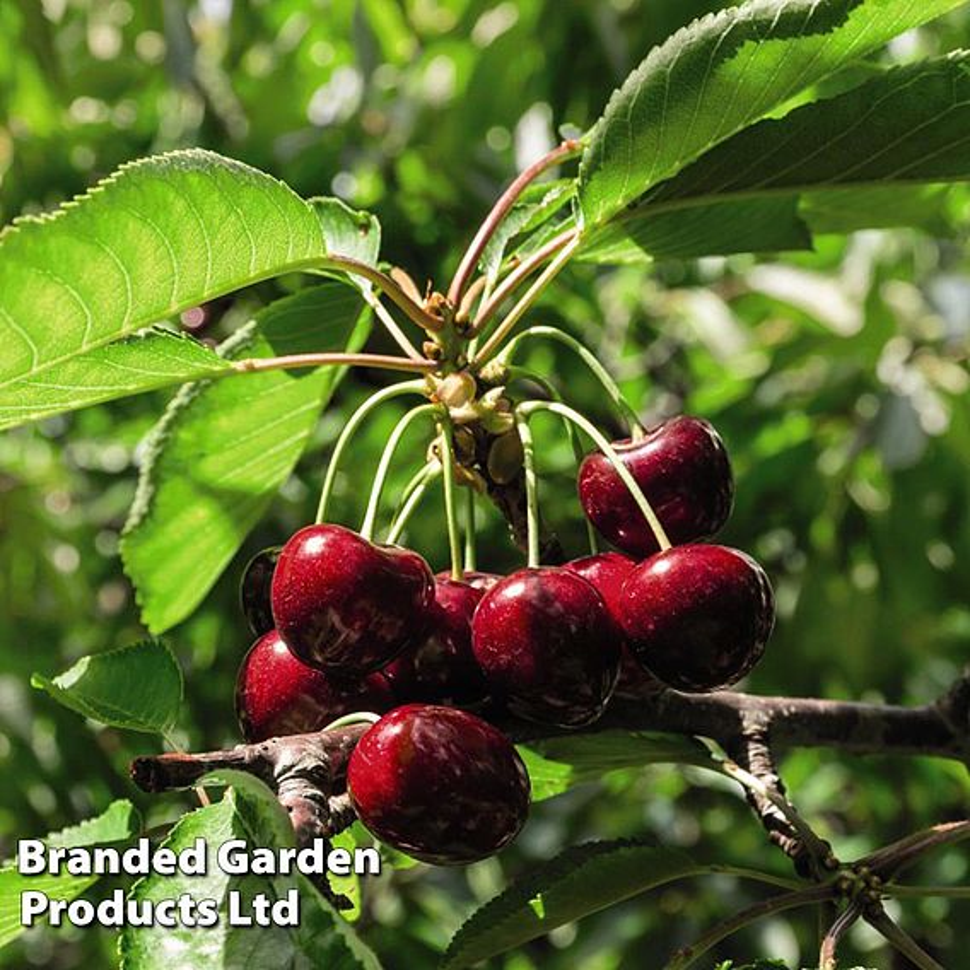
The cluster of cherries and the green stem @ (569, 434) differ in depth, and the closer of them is the cluster of cherries.
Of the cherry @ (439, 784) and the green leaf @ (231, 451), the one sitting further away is the green leaf.
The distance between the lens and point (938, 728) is three hundred fifty-five millimetres.
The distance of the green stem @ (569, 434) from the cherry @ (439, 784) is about eighty-eight millimetres.
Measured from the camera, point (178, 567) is three hundred eighty millimetres away.
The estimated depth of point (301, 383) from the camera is three hundred seventy-seven millimetres.
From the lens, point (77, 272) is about two hundred seventy-six millimetres away.
